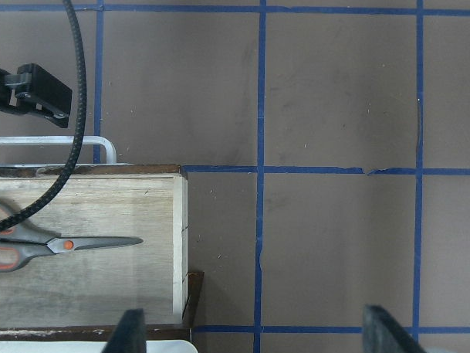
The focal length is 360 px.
1. Is the scissors at pixel (9, 250) left or right of the robot hand?
left
2. Is the scissors at pixel (9, 250) still farther away than 6 inches along the line the tool tip is pointing?
yes
